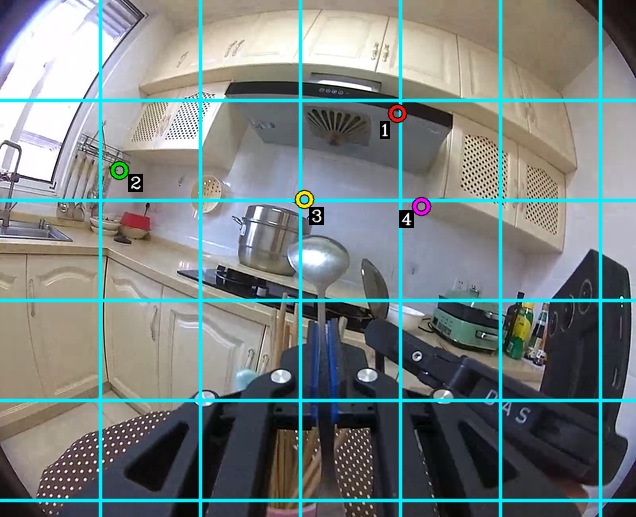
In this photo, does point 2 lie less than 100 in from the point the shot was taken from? Yes.
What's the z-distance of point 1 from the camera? Relative to the camera, point 1 sits at a depth of 26.3 in.
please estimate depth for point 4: Along the camera's viewing axis, point 4 is 41.8 in out.
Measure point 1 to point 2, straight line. The Euclidean distance from point 1 to point 2 measures 60.7 in.
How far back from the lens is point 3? The depth at point 3 is 46.4 in.
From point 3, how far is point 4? The Euclidean distance from point 3 to point 4 measures 22.5 in.
